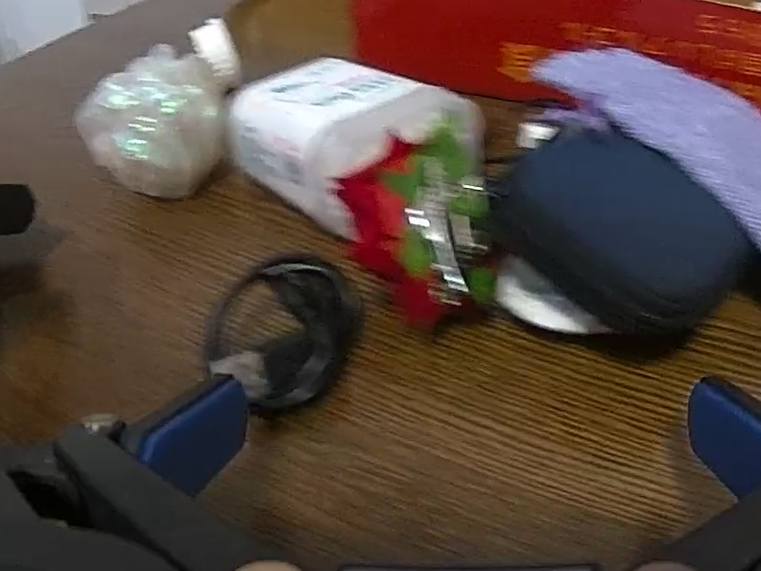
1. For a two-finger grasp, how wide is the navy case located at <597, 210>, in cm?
I'd estimate 7.0cm.
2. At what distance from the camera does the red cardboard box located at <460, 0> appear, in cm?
It's roughly 32.2cm from the lens.
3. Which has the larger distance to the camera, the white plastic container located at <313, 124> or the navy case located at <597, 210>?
I think the white plastic container.
